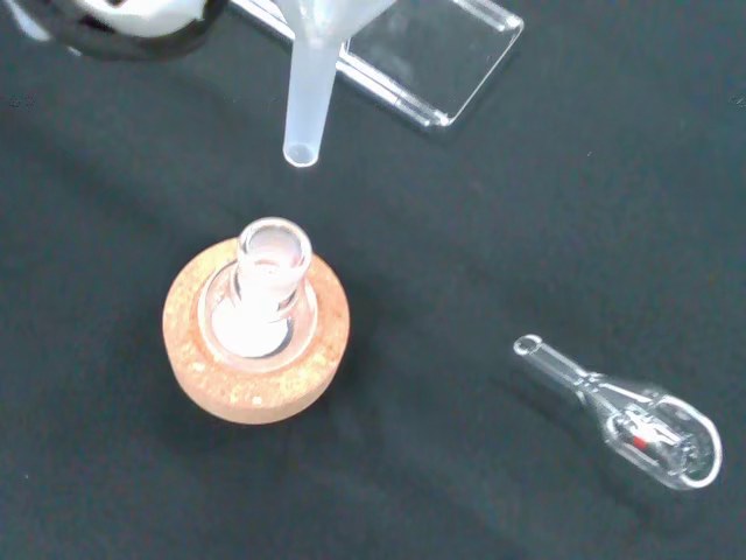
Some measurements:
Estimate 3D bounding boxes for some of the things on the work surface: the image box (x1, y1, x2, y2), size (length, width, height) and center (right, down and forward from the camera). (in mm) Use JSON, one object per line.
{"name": "small pear-shaped glass flask", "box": [163, 217, 350, 424], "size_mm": [76, 73, 93], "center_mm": [-47, 13, 288]}

